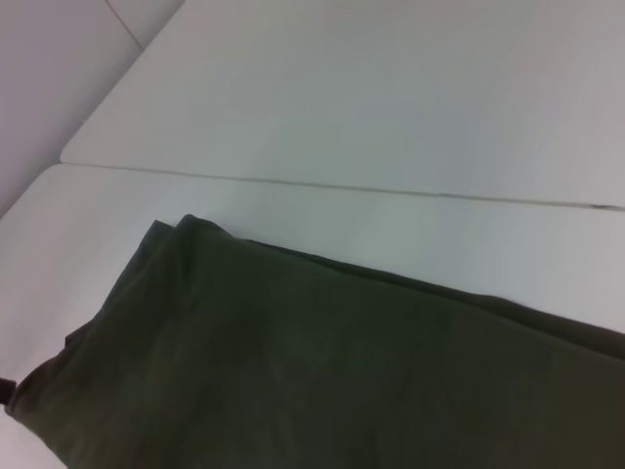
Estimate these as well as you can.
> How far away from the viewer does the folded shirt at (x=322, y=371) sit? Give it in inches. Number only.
16.1
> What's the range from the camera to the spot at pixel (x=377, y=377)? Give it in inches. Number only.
15.2
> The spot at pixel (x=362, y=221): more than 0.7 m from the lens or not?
No
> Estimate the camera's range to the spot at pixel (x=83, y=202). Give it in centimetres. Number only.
71.1
